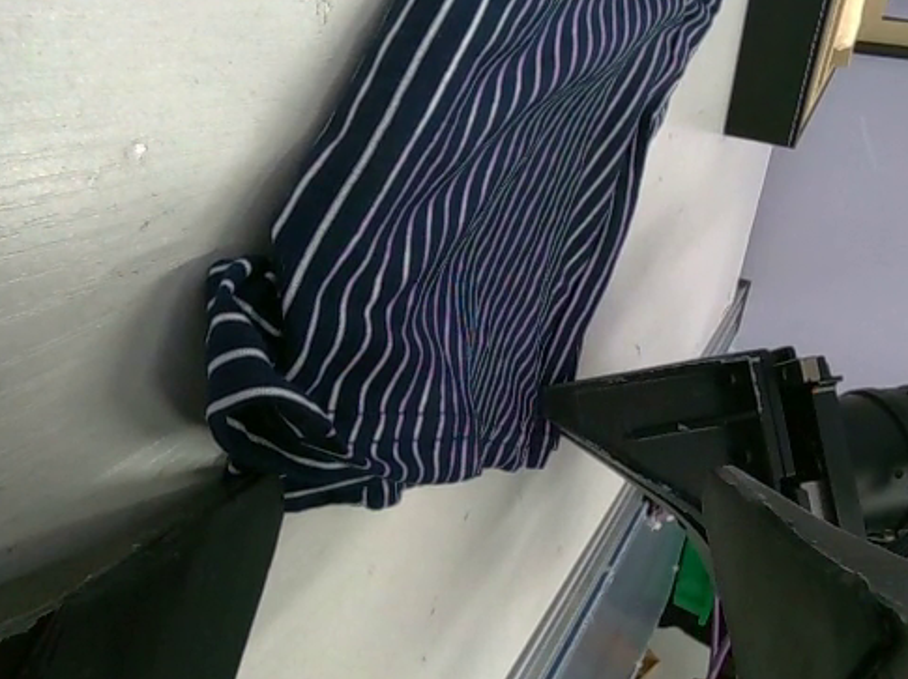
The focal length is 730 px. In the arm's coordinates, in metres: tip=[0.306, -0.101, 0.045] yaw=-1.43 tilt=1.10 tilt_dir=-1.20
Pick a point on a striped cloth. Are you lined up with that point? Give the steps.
Striped cloth: pixel (450, 229)
Where the gripper would land, going straight down: (384, 435)
Error right in the image: about 0.043 m
Error up in the image: about 0.027 m
Image right, in the arm's axes = (cos(yaw), sin(yaw)) = (cos(-1.43), sin(-1.43)) = (0.140, -0.990)
Image up, in the arm's axes = (-sin(yaw), cos(yaw)) = (0.990, 0.140)
Move = error right * image right + error up * image up = 0.043 * (0.140, -0.990) + 0.027 * (0.990, 0.140) = (0.033, -0.039) m
Target = tip + move = (0.306, -0.101) + (0.033, -0.039) = (0.339, -0.140) m
Distance to move = sqrt(0.033^2 + (-0.039)^2) = 0.051 m
Lined up (within 0.02 m)? 0.051 >= 0.02, so no
